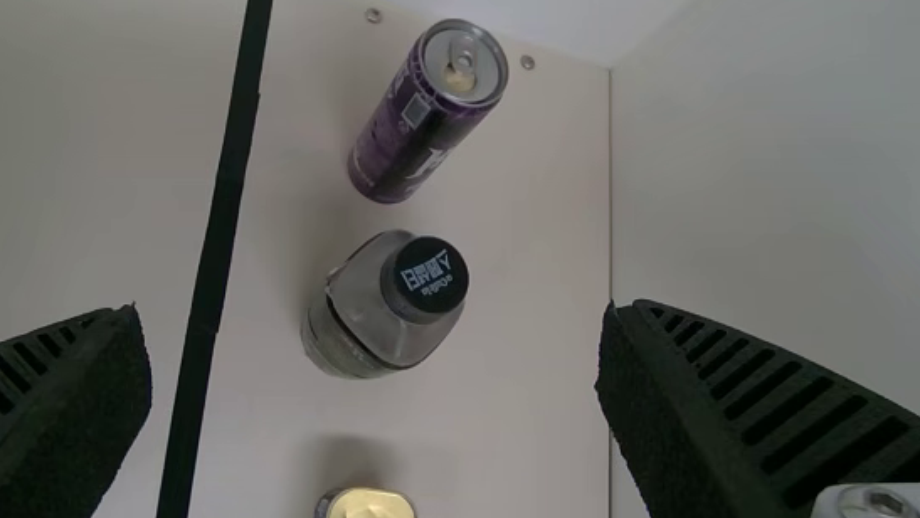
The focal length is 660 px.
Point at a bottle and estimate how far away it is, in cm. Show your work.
Location: (384, 310)
Edge pixels: (343, 264), (431, 352)
Span in the image = √((431 - 343)² + (352 - 264)²) = 124 px
Physical span ≈ 6.5 cm
Depth = focal length × physical span / span in the image = 660 × 6.5 / 124 = 34.6 cm
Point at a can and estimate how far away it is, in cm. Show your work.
Location: (448, 86)
Edge pixels: (392, 83), (459, 142)
Span in the image = √((459 - 392)² + (142 - 83)²) = 89 px
Physical span ≈ 5.2 cm
Depth = focal length × physical span / span in the image = 660 × 5.2 / 89 = 38.6 cm
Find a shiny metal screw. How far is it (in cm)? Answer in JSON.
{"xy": [870, 508], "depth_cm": 6.1}
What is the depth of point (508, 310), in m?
0.509
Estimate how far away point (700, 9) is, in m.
0.505
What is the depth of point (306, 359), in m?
0.447
